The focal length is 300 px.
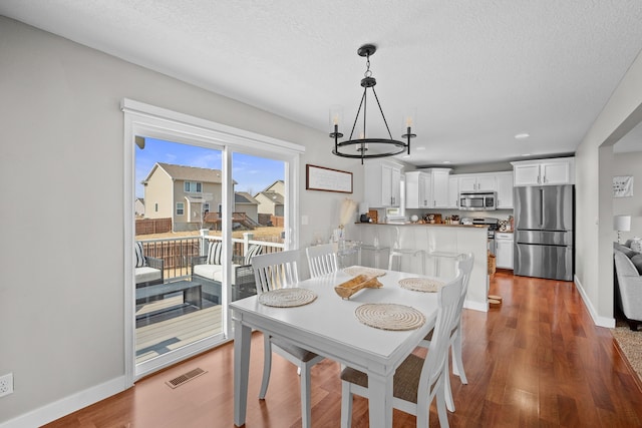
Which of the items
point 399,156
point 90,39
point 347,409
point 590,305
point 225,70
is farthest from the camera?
point 399,156

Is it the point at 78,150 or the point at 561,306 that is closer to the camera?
the point at 78,150

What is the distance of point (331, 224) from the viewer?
14.2ft

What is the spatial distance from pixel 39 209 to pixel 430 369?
7.77ft

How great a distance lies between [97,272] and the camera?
2.09 m

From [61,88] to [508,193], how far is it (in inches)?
287

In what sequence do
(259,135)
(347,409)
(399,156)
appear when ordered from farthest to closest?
1. (399,156)
2. (259,135)
3. (347,409)

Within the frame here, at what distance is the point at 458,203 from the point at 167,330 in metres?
6.46

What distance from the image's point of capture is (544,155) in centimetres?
593

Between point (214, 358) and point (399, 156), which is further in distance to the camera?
point (399, 156)

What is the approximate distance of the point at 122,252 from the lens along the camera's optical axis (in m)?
2.21

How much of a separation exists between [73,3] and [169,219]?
1531 millimetres

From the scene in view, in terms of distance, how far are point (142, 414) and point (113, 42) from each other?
2.42 m

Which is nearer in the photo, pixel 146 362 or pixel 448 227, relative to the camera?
pixel 146 362

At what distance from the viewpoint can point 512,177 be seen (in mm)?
6406

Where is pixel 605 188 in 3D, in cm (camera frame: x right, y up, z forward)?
(319, 28, 340)

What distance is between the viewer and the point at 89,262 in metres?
2.05

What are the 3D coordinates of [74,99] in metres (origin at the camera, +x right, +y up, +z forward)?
(-1.60, 0.74, 1.97)

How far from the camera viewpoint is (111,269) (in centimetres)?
216

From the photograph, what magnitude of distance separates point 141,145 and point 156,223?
63cm

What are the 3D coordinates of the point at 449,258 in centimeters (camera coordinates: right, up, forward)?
(175, -60, 412)

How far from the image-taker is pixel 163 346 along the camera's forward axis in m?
2.62

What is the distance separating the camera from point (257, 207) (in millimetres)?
3338
